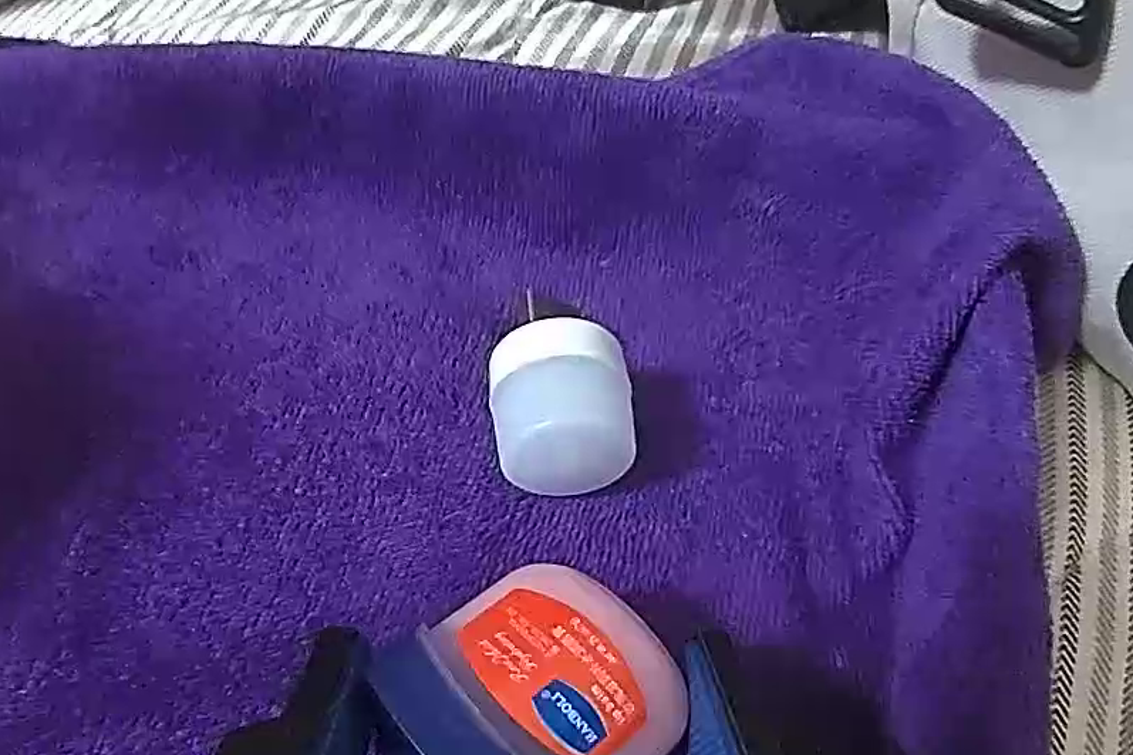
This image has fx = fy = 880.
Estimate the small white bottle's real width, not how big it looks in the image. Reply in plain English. About 0.9 inches, judging by the image.
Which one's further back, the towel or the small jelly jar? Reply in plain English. The towel.
